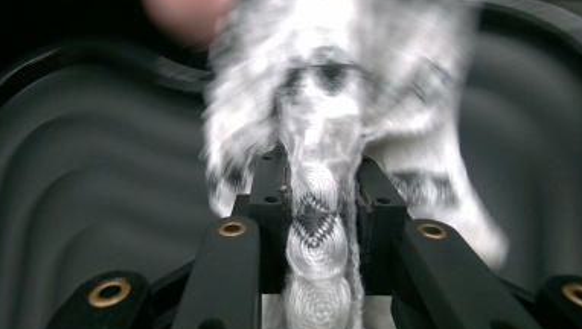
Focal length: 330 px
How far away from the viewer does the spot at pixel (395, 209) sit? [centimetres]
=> 8 centimetres
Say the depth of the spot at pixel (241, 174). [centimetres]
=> 11 centimetres
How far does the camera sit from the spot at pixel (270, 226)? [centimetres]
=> 8 centimetres
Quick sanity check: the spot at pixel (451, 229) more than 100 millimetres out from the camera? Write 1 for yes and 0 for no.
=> 0
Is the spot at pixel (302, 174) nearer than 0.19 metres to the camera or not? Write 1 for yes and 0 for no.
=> 1
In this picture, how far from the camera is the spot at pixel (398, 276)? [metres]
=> 0.08 metres
